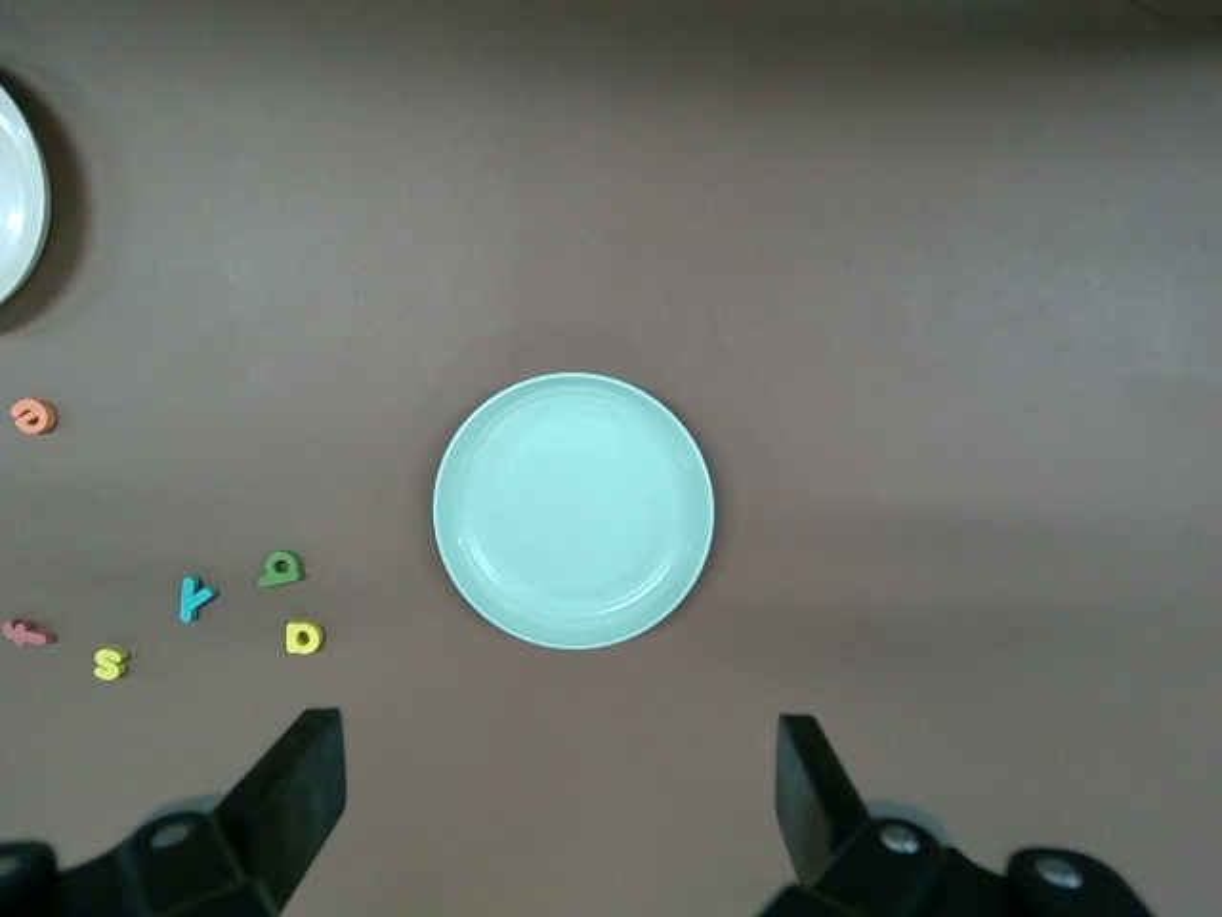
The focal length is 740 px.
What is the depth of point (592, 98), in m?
0.509
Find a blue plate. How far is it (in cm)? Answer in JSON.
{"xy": [575, 488], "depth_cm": 53.9}
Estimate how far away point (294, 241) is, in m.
0.526
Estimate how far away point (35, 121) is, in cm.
51.8
